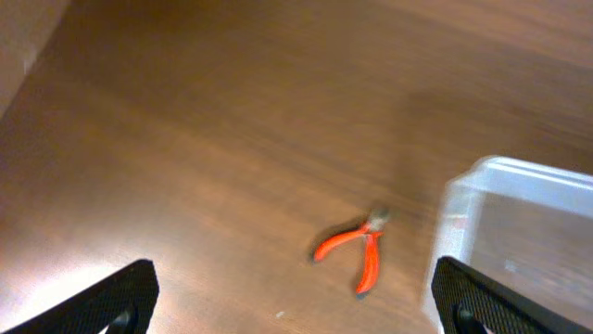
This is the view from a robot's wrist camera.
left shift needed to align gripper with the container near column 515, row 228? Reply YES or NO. NO
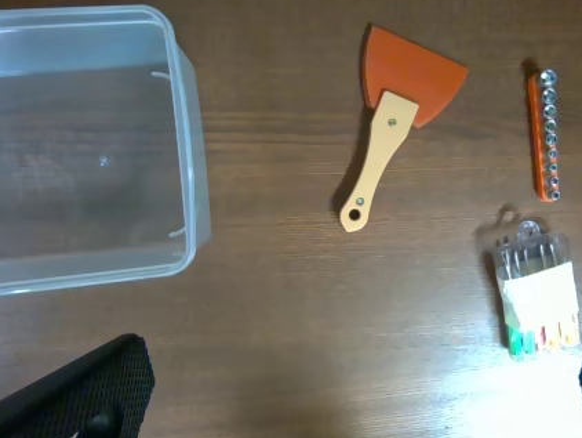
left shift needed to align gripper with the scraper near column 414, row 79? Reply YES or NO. NO
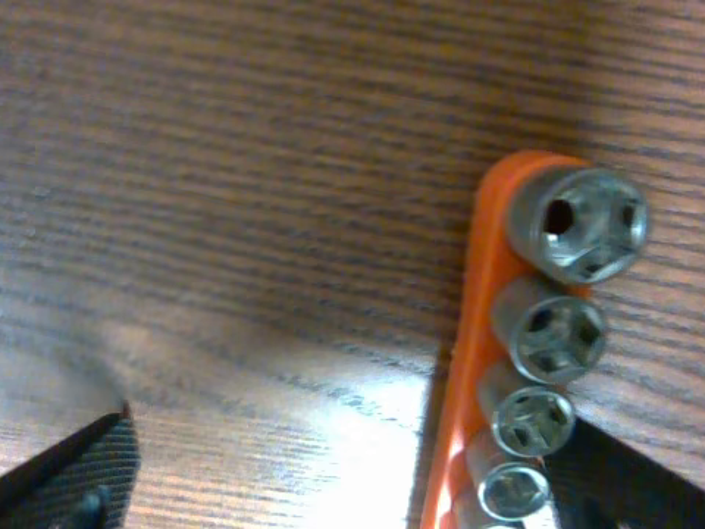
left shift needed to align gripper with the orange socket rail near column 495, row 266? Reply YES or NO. NO
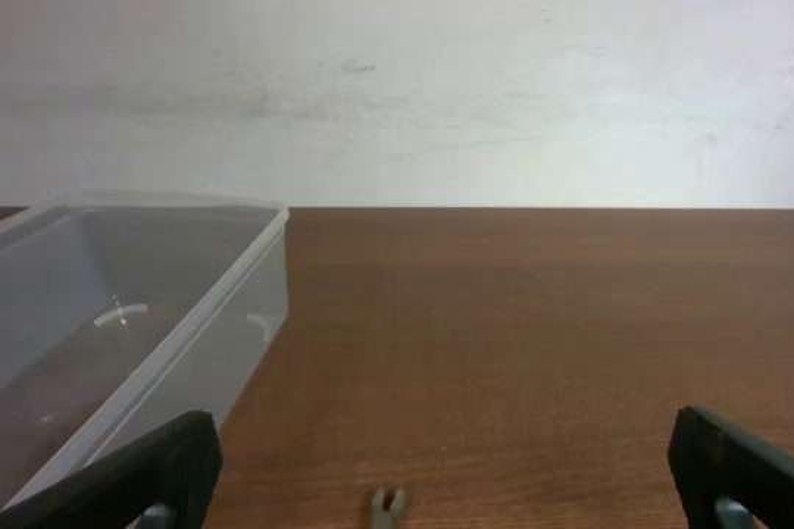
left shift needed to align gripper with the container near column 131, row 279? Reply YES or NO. YES
